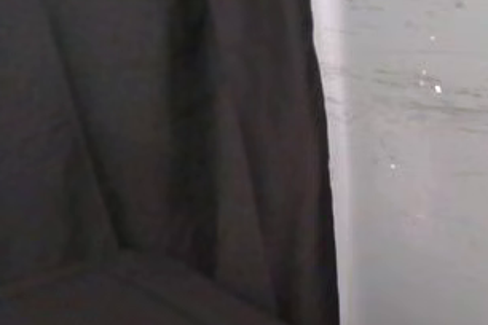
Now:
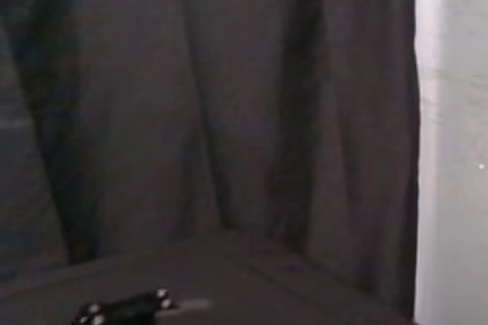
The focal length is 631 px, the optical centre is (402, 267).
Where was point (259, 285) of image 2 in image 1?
[152, 311]
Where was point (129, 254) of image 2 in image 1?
[13, 284]
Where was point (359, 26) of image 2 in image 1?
[251, 25]
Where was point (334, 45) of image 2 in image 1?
[225, 47]
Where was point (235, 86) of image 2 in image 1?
[117, 97]
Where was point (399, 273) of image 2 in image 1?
[318, 281]
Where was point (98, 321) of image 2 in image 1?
out of view
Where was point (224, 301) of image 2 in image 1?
out of view
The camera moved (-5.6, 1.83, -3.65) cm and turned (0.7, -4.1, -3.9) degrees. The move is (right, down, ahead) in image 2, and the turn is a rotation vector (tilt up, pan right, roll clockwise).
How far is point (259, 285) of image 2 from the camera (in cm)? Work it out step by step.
Same point in image 1: (152, 311)
Lens distortion: small
Without the rotation = (152, 311) rotated by (-0.7, 4.1, 3.9) degrees = (200, 302)
Shift in x = 200 - 259 = -59 px
Pixels from centre = 200 - 402 = -202 px
Depth = (focal length · move right - pixels from centre · move ahead) / shift = (631 · (-5.6) - (-202) · (-3.65)) / (-59) = (-3533.6 - 737.3) / (-59) = -4270.9 / (-59) = 72.4 cm
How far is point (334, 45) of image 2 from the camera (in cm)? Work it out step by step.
Same point in image 1: (225, 47)
Lens distortion: small
Without the rotation = (225, 47) rotated by (-0.7, 4.1, 3.9) degrees = (288, 49)
Shift in x = 288 - 334 = -46 px
Pixels from centre = 288 - 402 = -114 px
Depth = (focal length · move right - pixels from centre · move ahead) / shift = (631 · (-5.6) - (-114) · (-3.65)) / (-46) = (-3533.6 - 416.1) / (-46) = -3949.7 / (-46) = 85.9 cm
